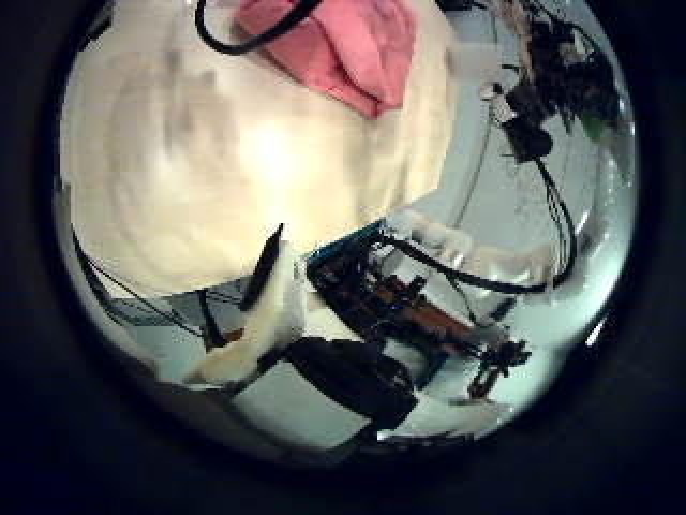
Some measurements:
I'm trying to figure out how much farther back point [483, 198] is than point [215, 172]. Any idea?
767 millimeters.

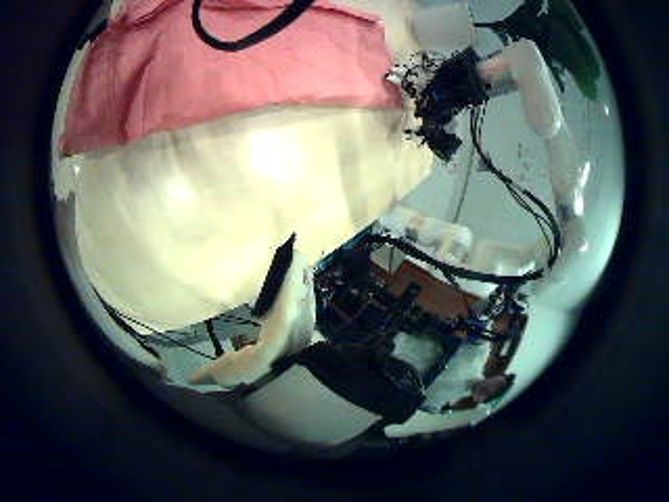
I'm trying to figure out how much farther back point [249, 195] is than point [260, 74]. Any idea?
52 millimeters.

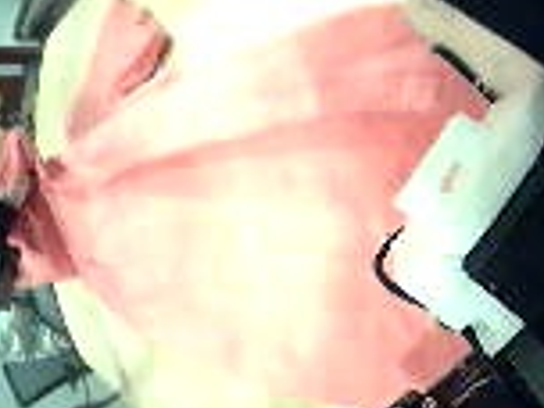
I'm trying to figure out how much farther back point [109, 374] is than point [345, 1]. Any idea?
310 millimeters.

